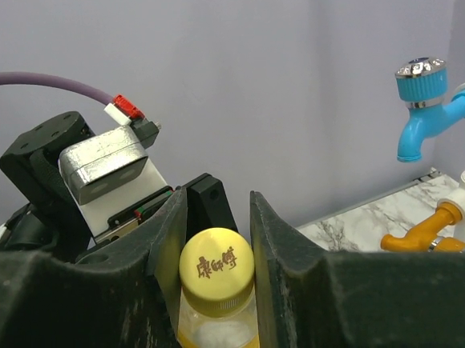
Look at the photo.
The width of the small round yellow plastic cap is 1 inch.
